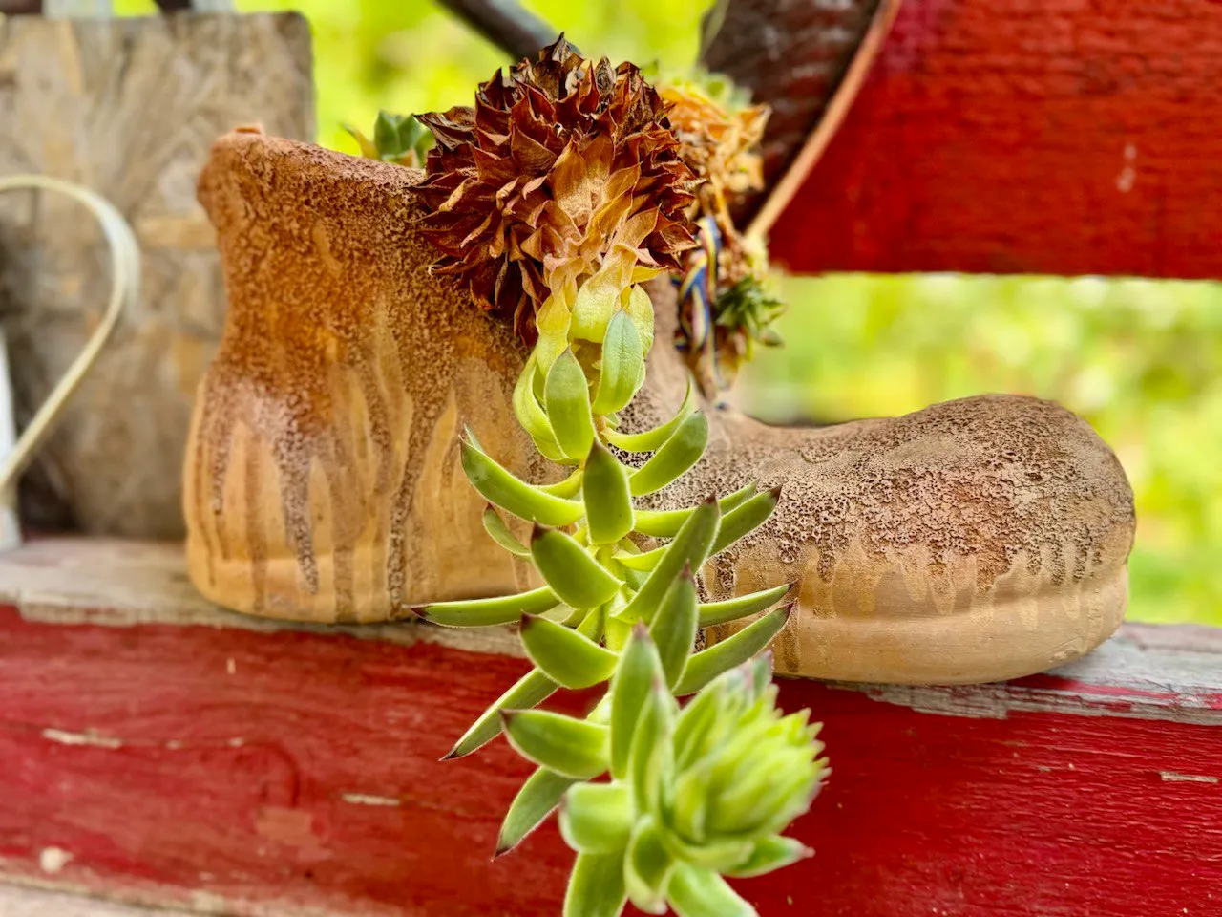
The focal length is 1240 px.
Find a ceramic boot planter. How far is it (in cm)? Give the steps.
Location: (428, 368)
Edges: (215, 361), (1125, 588)
Span in the image = sqrt((1125 - 215)**2 + (588 - 361)**2) = 938 px
Physical span ~ 22.2 cm
Distance from the camera = focal length * physical span / span in the image = 1240 * 22.2 / 938 = 29.3 cm
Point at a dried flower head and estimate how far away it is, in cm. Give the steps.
Location: (554, 183)
Edges: (436, 265), (663, 110)
Span in the image = sqrt((663 - 436)**2 + (265 - 110)**2) = 275 px
Physical span ~ 5.5 cm
Distance from the camera = focal length * physical span / span in the image = 1240 * 5.5 / 275 = 24.8 cm
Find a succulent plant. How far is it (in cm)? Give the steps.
Location: (395, 139)
Edges: (344, 129), (431, 144)
Span in the image = sqrt((431 - 344)**2 + (144 - 129)**2) = 88 px
Physical span ~ 2.3 cm
Distance from the camera = focal length * physical span / span in the image = 1240 * 2.3 / 88 = 32.4 cm
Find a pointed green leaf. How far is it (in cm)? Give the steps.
Location: (631, 694)
Edges: (615, 778), (642, 625)
Span in the image = sqrt((642 - 615)**2 + (778 - 625)**2) = 155 px
Physical span ~ 2.5 cm
Distance from the camera = focal length * physical span / span in the image = 1240 * 2.5 / 155 = 20.0 cm
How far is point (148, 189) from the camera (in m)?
0.406
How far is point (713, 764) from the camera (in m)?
0.186
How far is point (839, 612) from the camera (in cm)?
26.3
